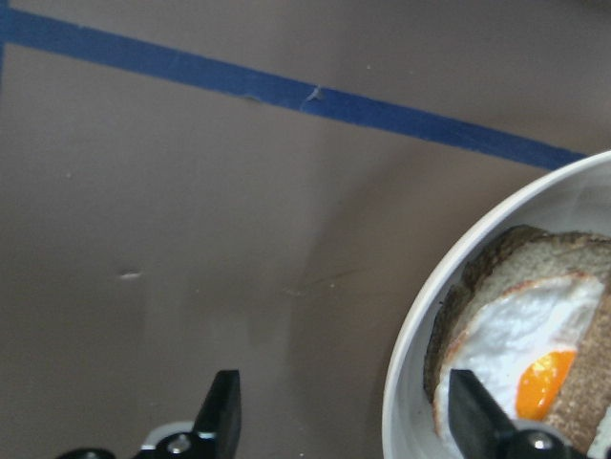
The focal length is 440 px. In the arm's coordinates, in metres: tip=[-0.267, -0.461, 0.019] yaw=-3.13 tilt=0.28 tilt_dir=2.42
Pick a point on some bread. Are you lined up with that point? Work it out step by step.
Bread: at (527, 253)
Spot straight below the gripper: (325, 353)
Error right in the image ≈ 0.077 m
Error up in the image ≈ 0.043 m
Image right, in the arm's axes = (cos(yaw), sin(yaw)) = (cos(-3.13), sin(-3.13)) = (-1.000, -0.012)
Image up, in the arm's axes = (-sin(yaw), cos(yaw)) = (0.012, -1.000)
Move = error right × image right + error up × image up = 0.077 × (-1.000, -0.012) + 0.043 × (0.012, -1.000) = (-0.076, -0.044) m
Target = tip + move = (-0.267, -0.461) + (-0.076, -0.044) = (-0.343, -0.505) m
Length of the move = √((-0.076)² + (-0.044)²) = 0.088 m
Lined up (within 0.02 m)? 0.088 ≥ 0.02, so no
